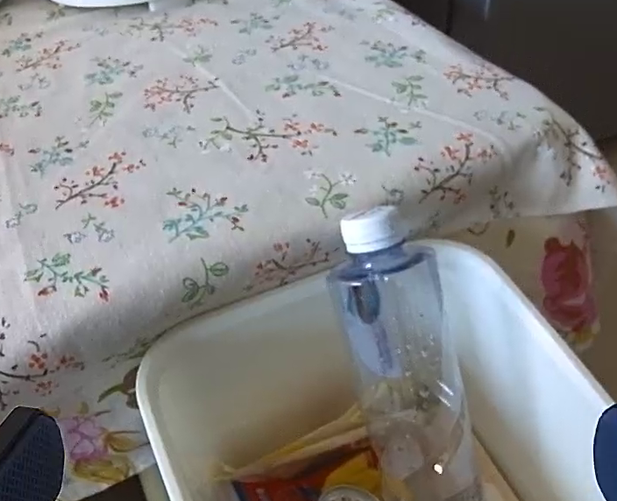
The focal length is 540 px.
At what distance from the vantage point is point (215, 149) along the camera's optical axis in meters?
0.396

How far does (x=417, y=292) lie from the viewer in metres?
0.329

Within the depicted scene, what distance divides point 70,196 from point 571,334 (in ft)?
1.338

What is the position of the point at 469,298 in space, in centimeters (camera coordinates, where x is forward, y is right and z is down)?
(39.5, 10.6, 3.2)

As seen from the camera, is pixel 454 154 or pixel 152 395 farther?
pixel 454 154

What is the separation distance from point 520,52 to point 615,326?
342 mm

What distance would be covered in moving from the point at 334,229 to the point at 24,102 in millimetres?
291

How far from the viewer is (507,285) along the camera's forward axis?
0.361 metres

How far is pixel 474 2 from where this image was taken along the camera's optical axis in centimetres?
62.0

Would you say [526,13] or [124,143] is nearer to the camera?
[124,143]

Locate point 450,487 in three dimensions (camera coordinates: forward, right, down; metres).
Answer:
(0.339, 0.083, 0.142)

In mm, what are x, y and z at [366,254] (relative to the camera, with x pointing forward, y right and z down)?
(327, 31, 2)

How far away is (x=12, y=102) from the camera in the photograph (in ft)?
1.498

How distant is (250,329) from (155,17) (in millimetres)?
348

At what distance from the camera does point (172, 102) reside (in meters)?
0.444

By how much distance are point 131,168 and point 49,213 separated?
62mm

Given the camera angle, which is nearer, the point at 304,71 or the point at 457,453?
the point at 457,453

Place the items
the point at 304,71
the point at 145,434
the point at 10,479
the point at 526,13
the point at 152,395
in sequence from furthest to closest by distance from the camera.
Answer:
the point at 526,13 > the point at 304,71 > the point at 145,434 > the point at 152,395 > the point at 10,479

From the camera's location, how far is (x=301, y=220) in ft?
1.122

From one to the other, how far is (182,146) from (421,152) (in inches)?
6.20

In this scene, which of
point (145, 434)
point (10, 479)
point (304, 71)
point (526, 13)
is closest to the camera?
point (10, 479)

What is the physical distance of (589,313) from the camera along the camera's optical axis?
0.483m

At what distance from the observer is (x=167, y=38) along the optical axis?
1.697 ft
